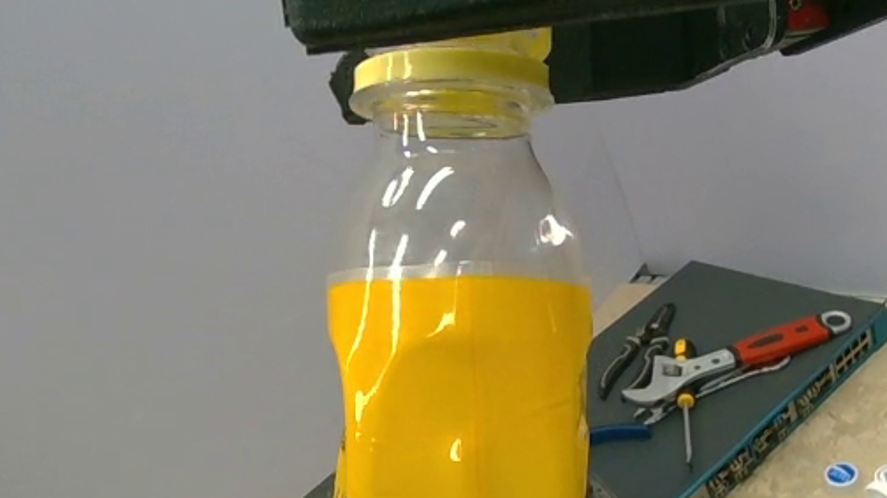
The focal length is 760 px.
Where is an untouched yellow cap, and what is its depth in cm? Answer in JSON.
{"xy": [502, 57], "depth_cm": 10.6}
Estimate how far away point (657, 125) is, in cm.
101.5
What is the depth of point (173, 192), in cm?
68.4
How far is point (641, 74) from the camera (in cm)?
17.3
